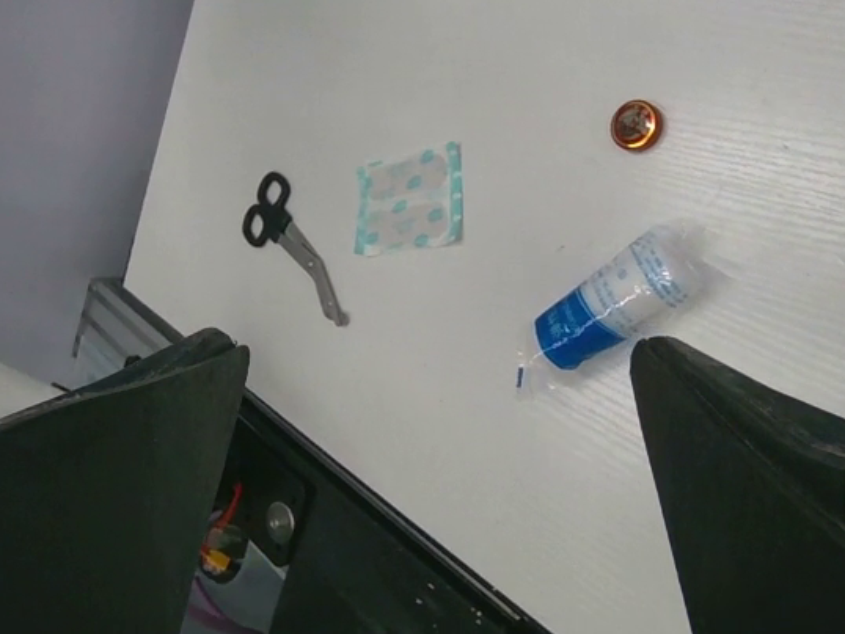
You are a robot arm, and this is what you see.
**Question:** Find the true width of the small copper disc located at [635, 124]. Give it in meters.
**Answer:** 0.025 m.

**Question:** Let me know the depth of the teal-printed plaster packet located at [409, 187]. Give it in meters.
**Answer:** 0.447 m.

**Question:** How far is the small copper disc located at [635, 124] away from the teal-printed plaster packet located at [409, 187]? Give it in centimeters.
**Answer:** 16.0 cm.

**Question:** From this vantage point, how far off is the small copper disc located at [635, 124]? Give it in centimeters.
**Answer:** 34.4 cm.

